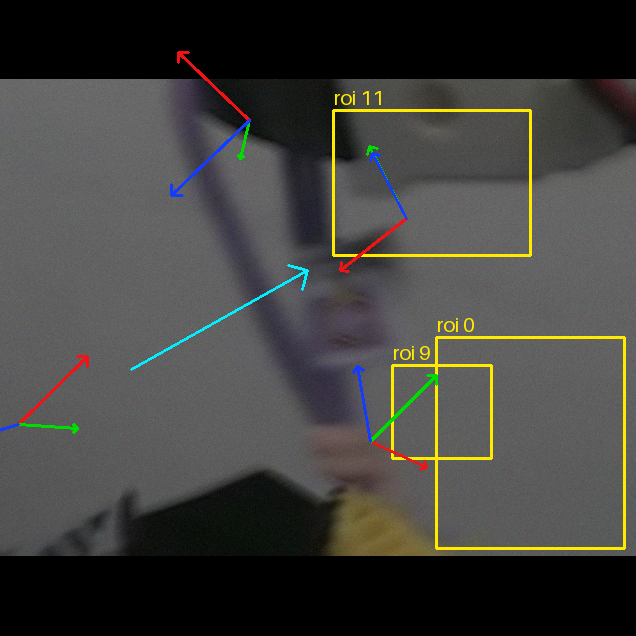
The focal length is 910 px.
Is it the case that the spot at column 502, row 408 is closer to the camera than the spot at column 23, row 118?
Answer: yes
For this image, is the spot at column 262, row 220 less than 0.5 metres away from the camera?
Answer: no
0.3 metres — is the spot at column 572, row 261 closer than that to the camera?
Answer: no
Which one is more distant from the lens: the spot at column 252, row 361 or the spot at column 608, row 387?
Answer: the spot at column 252, row 361
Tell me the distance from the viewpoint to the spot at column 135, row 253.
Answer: 0.998 metres
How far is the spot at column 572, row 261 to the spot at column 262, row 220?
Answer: 0.295 metres
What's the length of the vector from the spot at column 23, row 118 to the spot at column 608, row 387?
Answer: 0.738 metres
